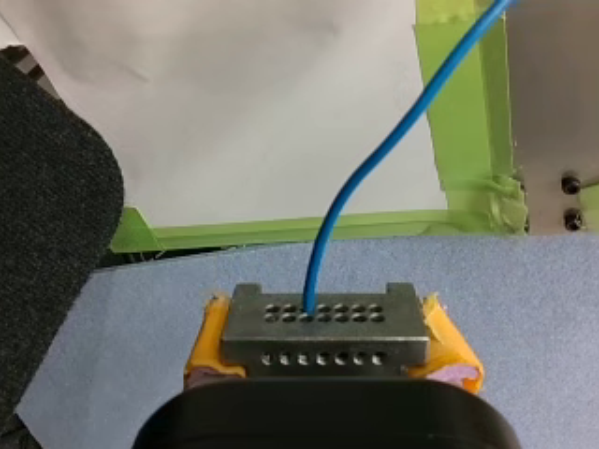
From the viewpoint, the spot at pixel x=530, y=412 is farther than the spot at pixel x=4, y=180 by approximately 110mm.
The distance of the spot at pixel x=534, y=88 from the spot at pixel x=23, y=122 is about 330mm.
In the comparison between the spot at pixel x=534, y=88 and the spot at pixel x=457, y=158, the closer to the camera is the spot at pixel x=534, y=88.
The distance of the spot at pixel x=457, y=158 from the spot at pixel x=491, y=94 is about 47mm.
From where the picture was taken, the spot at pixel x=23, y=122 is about 398mm away.
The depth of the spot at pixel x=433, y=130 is 330mm.
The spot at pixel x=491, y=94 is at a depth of 305mm.
